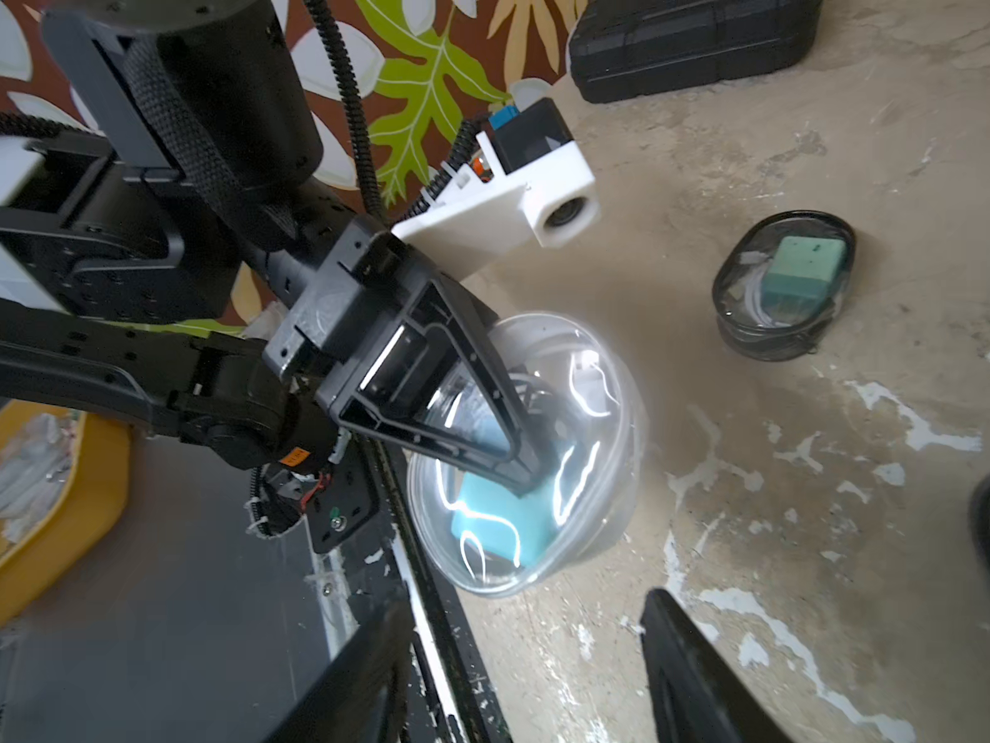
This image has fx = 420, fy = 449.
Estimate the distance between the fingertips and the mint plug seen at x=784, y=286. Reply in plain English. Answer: From the fingertips, the distance to the mint plug seen at x=784, y=286 comes to 29.7 cm.
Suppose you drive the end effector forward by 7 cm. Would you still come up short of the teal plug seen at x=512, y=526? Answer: No.
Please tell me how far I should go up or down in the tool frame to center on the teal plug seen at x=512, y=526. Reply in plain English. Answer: In gripper coordinates, the vertical correction needed to align with the teal plug seen at x=512, y=526 is 2.9 cm down.
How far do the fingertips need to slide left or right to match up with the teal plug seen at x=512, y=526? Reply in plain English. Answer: Seen from the wrist camera, the teal plug seen at x=512, y=526 is offset from the fingertips by 0.5 cm left.
